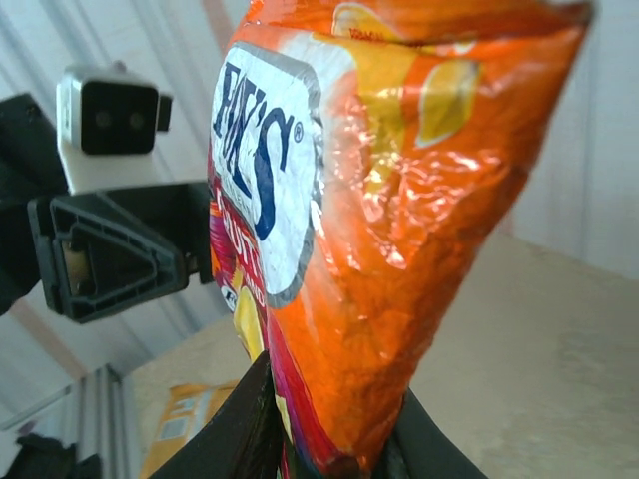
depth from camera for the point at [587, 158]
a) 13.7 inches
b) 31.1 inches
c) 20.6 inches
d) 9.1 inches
c
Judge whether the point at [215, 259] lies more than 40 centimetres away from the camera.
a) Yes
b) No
b
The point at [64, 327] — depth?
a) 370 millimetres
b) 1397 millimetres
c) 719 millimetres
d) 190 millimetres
c
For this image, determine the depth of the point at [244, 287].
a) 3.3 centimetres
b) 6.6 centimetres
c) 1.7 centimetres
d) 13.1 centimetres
d
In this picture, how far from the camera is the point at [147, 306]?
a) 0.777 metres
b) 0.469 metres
a
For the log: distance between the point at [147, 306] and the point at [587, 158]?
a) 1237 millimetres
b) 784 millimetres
b
